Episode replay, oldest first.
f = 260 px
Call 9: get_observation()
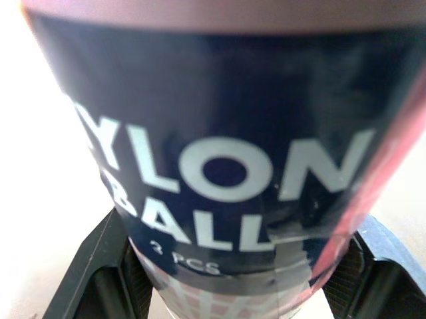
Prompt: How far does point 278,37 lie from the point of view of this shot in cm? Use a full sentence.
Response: Looking through the camera, point 278,37 is about 3.3 cm away.

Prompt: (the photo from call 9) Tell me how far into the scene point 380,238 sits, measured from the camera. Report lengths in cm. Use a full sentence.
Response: The distance from the camera to point 380,238 is 6.2 cm.

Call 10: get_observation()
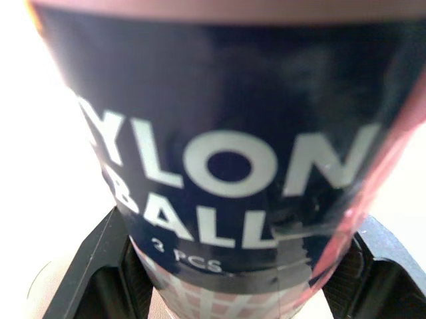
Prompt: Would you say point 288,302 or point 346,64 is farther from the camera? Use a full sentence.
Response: Out of point 288,302 and point 346,64, the one further from the camera is point 288,302.

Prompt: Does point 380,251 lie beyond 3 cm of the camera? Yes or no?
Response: Yes

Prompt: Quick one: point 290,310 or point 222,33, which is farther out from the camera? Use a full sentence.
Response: Between point 222,33 and point 290,310, the greater distance from the camera belongs to point 290,310.

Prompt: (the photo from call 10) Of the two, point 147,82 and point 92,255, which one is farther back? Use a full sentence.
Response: When point 147,82 and point 92,255 are compared by camera distance, the farther is point 92,255.

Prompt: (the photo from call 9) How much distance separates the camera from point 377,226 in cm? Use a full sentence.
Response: The distance from the camera to point 377,226 is 6.5 cm.

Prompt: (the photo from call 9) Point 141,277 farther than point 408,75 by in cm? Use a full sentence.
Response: The depth offset of point 141,277 relative to point 408,75 is 3.1 cm.

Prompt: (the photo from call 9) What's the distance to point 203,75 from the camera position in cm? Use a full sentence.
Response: Point 203,75 has a depth from the camera of 3.5 cm.

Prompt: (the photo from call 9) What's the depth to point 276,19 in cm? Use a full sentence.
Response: Point 276,19 sits 3.2 cm from the camera.

